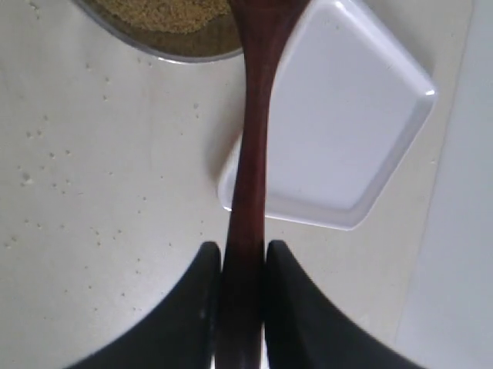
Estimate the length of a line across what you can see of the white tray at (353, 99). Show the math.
Physical size ≈ 19.7 cm
Opposite edges: (282, 218), (385, 27)
Apparent size = √((385 − 282)² + (218 − 27)²) = 217 px
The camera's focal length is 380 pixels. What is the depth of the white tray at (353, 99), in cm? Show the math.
Depth = focal length × physical size ÷ apparent size = 380 × 19.7 ÷ 217 = 34.5 cm
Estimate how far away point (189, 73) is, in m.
0.250
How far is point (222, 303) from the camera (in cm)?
10.0
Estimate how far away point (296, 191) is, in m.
0.382
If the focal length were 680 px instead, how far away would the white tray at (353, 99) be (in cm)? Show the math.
Depth = focal length × physical size ÷ apparent size = 680 × 19.7 ÷ 217 = 61.7 cm
